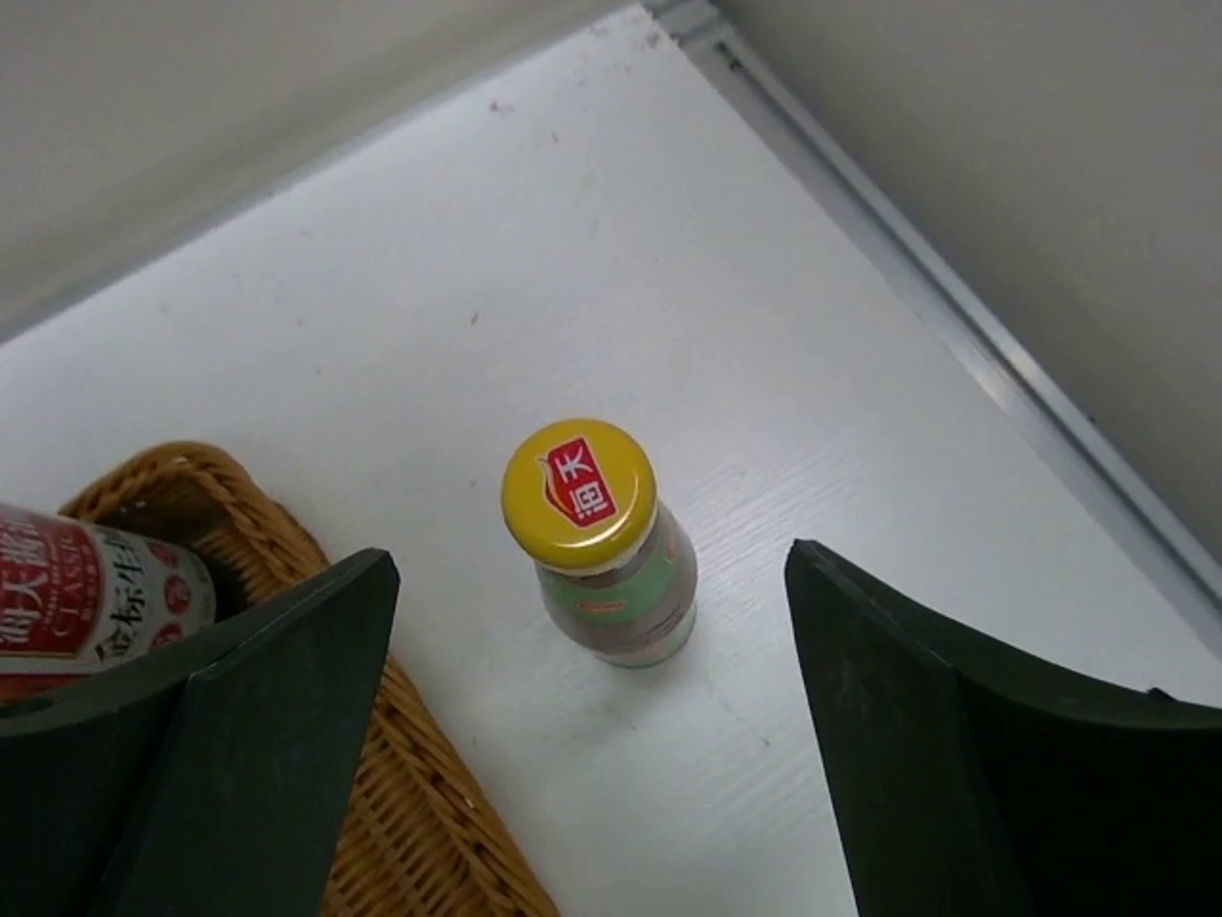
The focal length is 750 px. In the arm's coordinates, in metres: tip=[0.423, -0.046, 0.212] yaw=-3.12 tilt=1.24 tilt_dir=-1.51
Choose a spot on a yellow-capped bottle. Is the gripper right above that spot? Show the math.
Yellow-capped bottle: at (608, 549)
Where the gripper would land: (605, 588)
Gap right in the image ≈ 0.003 m
Gap up in the image ≈ 0.004 m
Image right, in the arm's axes = (cos(yaw), sin(yaw)) = (cos(-3.12), sin(-3.12)) = (-1.000, -0.022)
Image up, in the arm's axes = (-sin(yaw), cos(yaw)) = (0.022, -1.000)
Move = gap right · image right + gap up · image up = 0.003 · (-1.000, -0.022) + 0.004 · (0.022, -1.000) = (-0.003, -0.004) m
Goal = tip + move = (0.423, -0.046) + (-0.003, -0.004) = (0.420, -0.050) m
Distance to move = √((-0.003)² + (-0.004)²) = 0.005 m
Lined up (within 0.02 m)? 0.005 < 0.02, so yes
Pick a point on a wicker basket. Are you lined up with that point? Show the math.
Wicker basket: at (426, 849)
Where the gripper would land: (605, 588)
Gap right in the image ≈ -0.095 m
Gap up in the image ≈ -0.072 m
Image right, in the arm's axes = (cos(yaw), sin(yaw)) = (cos(-3.12), sin(-3.12)) = (-1.000, -0.022)
Image up, in the arm's axes = (-sin(yaw), cos(yaw)) = (0.022, -1.000)
Move = gap right · image right + gap up · image up = -0.095 · (-1.000, -0.022) + (-0.072) · (0.022, -1.000) = (0.093, 0.074) m
Goal = tip + move = (0.423, -0.046) + (0.093, 0.074) = (0.516, 0.028) m
Distance to move = √(0.093² + 0.074²) = 0.119 m
Lined up (within 0.02 m)? 0.119 ≥ 0.02, so no
